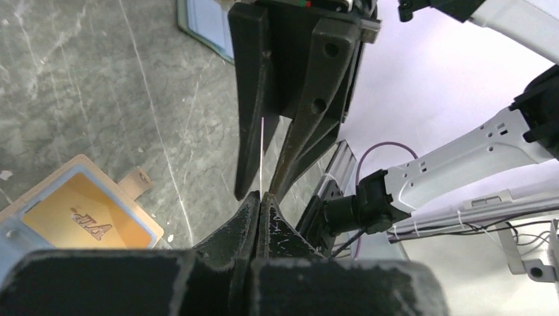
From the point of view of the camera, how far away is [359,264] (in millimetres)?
33

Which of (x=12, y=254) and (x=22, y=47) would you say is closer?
(x=12, y=254)

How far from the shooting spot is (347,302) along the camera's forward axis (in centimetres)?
3.1

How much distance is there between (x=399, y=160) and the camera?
775mm

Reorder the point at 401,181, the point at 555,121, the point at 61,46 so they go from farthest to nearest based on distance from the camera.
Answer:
the point at 401,181 > the point at 555,121 > the point at 61,46

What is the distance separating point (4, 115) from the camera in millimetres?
224

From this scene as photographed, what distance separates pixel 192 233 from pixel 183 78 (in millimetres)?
198

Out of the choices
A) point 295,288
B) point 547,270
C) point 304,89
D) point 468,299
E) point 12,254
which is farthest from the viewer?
point 468,299

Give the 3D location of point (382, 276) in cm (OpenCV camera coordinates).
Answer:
(1.1, 1.3, 3.3)

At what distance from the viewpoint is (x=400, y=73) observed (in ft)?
2.23

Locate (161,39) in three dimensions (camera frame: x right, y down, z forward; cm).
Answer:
(-15.0, -15.0, 38.3)

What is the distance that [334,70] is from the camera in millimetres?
161

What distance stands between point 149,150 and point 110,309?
31.1 centimetres

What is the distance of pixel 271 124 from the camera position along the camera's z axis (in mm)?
218

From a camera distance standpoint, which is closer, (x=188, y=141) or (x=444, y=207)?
(x=188, y=141)

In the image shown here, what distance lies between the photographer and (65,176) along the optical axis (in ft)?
0.80

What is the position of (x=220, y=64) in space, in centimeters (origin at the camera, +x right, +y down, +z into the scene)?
(-9.0, -14.4, 47.0)

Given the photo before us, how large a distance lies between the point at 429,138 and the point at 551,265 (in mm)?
420

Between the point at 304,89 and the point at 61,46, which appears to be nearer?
the point at 304,89

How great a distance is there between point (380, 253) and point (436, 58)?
468 millimetres

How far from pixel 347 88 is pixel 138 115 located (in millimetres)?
230

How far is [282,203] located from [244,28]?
347mm

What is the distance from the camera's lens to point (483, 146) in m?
0.38
